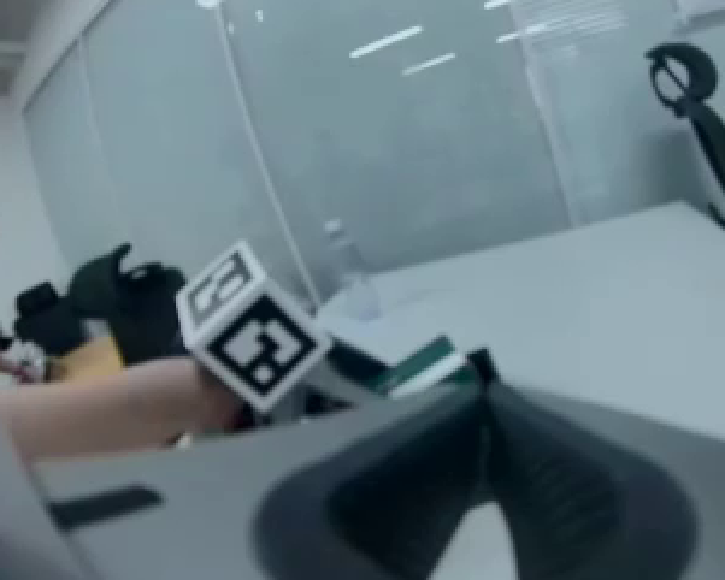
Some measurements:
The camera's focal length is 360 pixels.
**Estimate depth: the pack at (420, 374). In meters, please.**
about 0.343 meters

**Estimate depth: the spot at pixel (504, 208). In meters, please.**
about 1.131 meters

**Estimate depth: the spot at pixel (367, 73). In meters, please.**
about 1.134 meters

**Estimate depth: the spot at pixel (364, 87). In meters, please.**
about 1.159 meters

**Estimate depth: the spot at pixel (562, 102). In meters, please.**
about 0.901 meters

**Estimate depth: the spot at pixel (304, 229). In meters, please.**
about 1.515 meters

